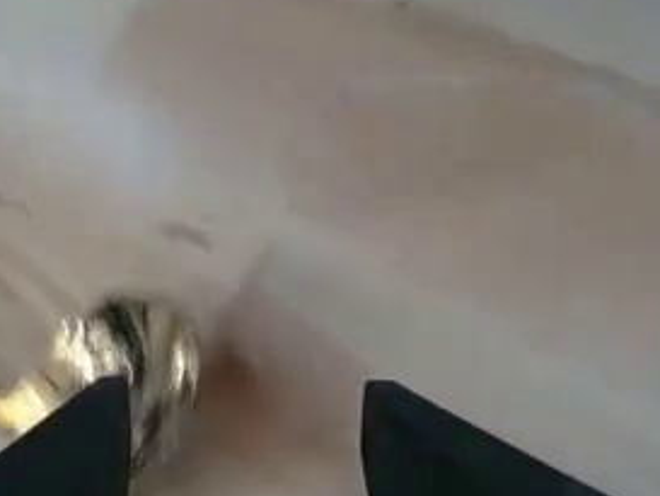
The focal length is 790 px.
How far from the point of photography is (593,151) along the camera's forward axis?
5.85 inches

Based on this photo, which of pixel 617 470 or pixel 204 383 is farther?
pixel 204 383

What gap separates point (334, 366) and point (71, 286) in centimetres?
7.5

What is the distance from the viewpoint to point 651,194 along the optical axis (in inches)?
5.58

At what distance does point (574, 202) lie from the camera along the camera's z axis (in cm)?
14.6

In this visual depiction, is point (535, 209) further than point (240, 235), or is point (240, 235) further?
point (240, 235)

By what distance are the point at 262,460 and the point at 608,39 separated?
0.10 m

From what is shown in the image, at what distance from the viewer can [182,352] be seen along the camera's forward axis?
0.15 meters

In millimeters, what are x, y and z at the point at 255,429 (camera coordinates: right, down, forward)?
(-15, 36, 153)

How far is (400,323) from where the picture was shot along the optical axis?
0.493ft

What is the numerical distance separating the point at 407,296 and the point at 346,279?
0.01 metres

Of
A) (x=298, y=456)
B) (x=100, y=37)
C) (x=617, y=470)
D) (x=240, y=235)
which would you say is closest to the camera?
(x=617, y=470)

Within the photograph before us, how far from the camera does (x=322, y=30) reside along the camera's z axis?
0.18 meters

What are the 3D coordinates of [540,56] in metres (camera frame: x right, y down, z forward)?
(0.038, -0.036, 0.160)

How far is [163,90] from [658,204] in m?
0.12

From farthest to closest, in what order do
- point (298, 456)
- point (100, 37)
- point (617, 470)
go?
point (100, 37) > point (298, 456) > point (617, 470)

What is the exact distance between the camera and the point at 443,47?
16.9 centimetres

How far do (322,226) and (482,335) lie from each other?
0.04 meters

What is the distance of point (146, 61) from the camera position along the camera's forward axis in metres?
0.21

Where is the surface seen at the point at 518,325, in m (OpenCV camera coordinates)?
(0.031, 0.013, 0.142)

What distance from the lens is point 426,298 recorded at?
0.492 feet

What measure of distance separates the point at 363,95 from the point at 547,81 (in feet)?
0.12

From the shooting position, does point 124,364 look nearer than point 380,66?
Yes
